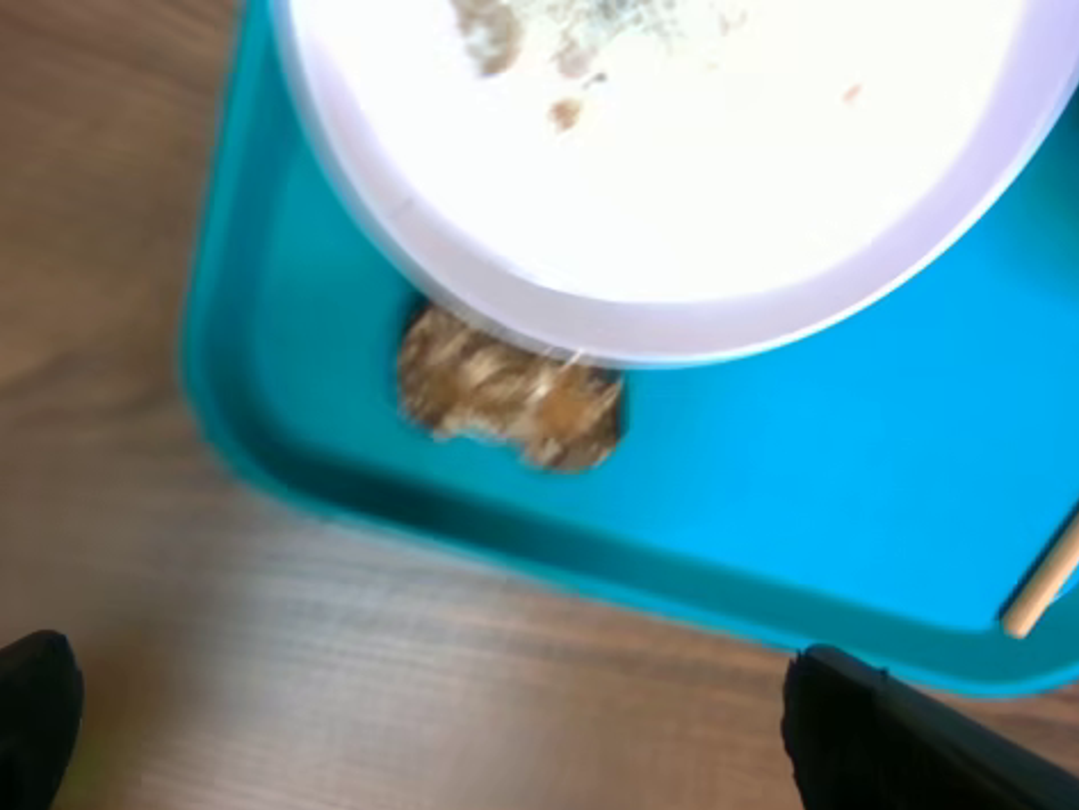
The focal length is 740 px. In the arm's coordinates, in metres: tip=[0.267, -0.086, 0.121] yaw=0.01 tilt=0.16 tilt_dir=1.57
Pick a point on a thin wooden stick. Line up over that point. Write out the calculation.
Thin wooden stick: pixel (1059, 569)
Where the gripper would land: (433, 418)
Error right in the picture ≈ 0.196 m
Error up in the picture ≈ -0.052 m
Picture right, in the arm's axes = (cos(yaw), sin(yaw)) = (cos(0.01), sin(0.01)) = (1.000, 0.010)
Picture up, in the arm's axes = (-sin(yaw), cos(yaw)) = (-0.010, 1.000)
Move = error right × picture right + error up × picture up = 0.196 × (1.000, 0.010) + (-0.052) × (-0.010, 1.000) = (0.197, -0.050) m
Goal = tip + move = (0.267, -0.086) + (0.197, -0.050) = (0.464, -0.136) m
Distance to move = √(0.197² + (-0.050)²) = 0.203 m
Lined up to begin with (within 0.02 m)? 0.203 ≥ 0.02, so no
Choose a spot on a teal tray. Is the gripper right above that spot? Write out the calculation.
Teal tray: pixel (836, 491)
Where the gripper would land: (433, 418)
Error right in the picture ≈ 0.124 m
Error up in the picture ≈ -0.028 m
Picture right, in the arm's axes = (cos(yaw), sin(yaw)) = (cos(0.01), sin(0.01)) = (1.000, 0.010)
Picture up, in the arm's axes = (-sin(yaw), cos(yaw)) = (-0.010, 1.000)
Move = error right × picture right + error up × picture up = 0.124 × (1.000, 0.010) + (-0.028) × (-0.010, 1.000) = (0.124, -0.027) m
Goal = tip + move = (0.267, -0.086) + (0.124, -0.027) = (0.391, -0.113) m
Distance to move = √(0.124² + (-0.027)²) = 0.127 m
Lined up (within 0.02 m)? 0.127 ≥ 0.02, so no
